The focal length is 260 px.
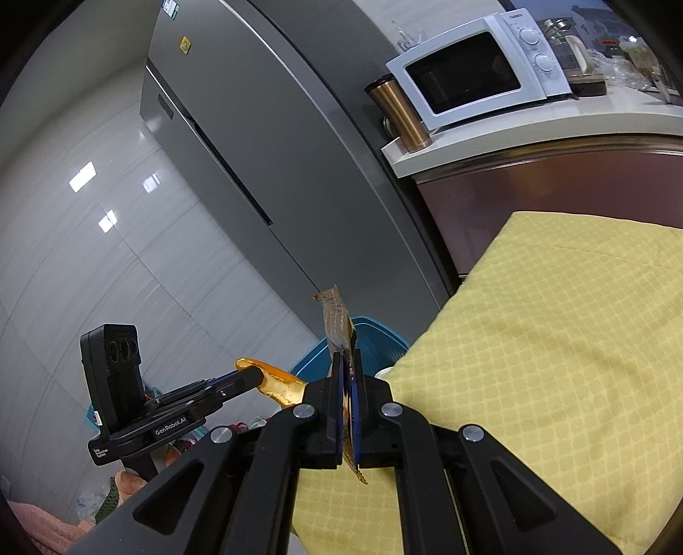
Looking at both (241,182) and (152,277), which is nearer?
(241,182)

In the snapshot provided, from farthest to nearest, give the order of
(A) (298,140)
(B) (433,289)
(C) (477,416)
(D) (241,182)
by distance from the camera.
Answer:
1. (D) (241,182)
2. (B) (433,289)
3. (A) (298,140)
4. (C) (477,416)

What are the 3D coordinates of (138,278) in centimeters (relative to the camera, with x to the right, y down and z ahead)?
(-96.3, -7.4, 95.3)

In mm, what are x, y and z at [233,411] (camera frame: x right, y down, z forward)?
(-606, 641, 1249)

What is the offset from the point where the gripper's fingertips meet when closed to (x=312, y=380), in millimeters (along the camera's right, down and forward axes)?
(-55, 113, 312)

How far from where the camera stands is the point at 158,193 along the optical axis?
0.981m

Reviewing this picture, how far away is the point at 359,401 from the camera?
0.082 m

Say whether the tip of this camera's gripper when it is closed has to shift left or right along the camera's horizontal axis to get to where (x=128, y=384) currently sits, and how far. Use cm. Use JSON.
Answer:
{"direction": "left", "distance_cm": 19.2}

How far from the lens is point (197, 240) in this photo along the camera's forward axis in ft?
3.722

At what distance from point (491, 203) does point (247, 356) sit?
129.8cm

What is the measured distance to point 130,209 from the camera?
0.897m

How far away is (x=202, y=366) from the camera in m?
1.157

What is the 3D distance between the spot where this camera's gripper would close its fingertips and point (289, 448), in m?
0.071

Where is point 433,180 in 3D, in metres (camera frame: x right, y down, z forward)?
(0.210, -0.266, 0.542)

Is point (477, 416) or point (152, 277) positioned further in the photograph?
point (152, 277)

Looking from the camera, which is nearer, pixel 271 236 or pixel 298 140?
pixel 298 140

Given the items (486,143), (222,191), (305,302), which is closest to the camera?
(486,143)

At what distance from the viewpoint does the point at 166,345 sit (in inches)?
41.11

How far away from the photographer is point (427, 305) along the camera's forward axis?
747 millimetres

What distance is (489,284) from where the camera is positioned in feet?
0.814

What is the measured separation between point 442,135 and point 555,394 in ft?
2.108

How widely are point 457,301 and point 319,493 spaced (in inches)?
9.10

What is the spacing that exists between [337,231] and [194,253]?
0.820 m

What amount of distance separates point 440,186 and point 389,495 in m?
0.594

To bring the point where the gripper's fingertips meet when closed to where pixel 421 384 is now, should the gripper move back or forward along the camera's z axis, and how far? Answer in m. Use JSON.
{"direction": "forward", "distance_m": 0.085}

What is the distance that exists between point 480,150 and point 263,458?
1.887 feet

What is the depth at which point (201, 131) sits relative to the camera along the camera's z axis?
0.685 meters
